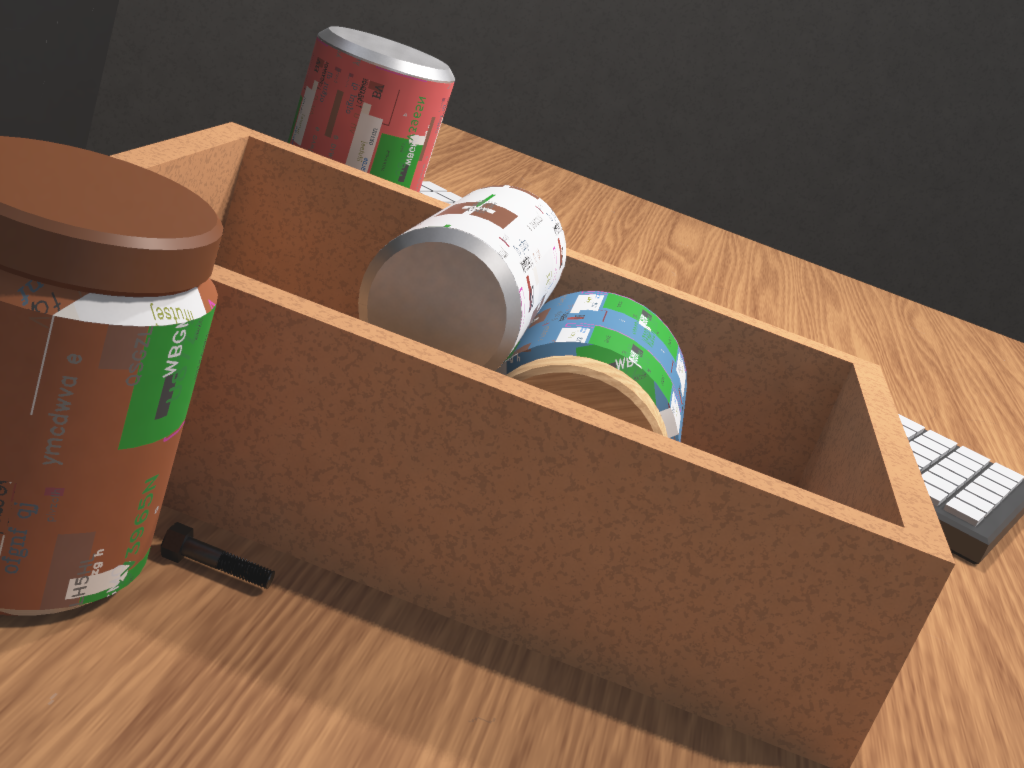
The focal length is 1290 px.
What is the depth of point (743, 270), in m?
1.03
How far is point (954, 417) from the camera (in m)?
0.82
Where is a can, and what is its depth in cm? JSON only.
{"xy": [468, 275], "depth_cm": 40.4}
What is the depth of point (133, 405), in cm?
31.1
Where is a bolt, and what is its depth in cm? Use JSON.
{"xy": [211, 556], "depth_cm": 37.1}
